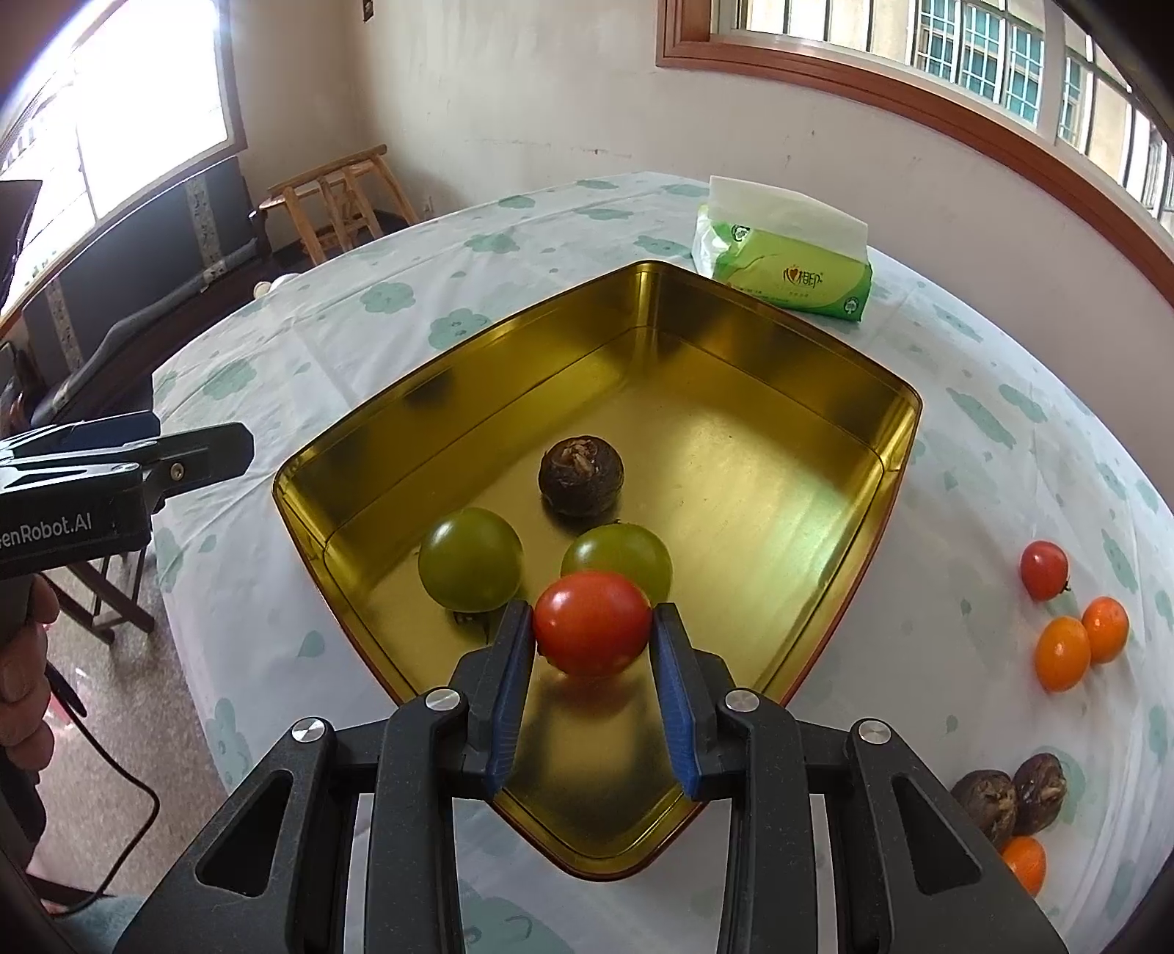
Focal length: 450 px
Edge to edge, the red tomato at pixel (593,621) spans 2.9 centimetres.
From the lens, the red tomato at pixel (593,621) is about 10.5 centimetres away.
